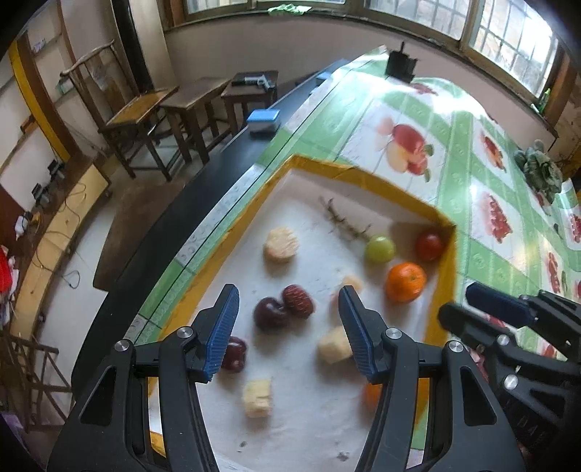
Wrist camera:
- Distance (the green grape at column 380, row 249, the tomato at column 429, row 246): 6 centimetres
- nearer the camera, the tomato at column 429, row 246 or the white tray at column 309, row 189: the tomato
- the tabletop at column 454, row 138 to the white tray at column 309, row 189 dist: 29 centimetres
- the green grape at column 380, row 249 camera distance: 18 centimetres
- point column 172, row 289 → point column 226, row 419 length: 12 centimetres
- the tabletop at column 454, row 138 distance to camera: 27 centimetres
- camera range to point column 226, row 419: 13 centimetres
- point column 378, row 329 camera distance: 8 centimetres
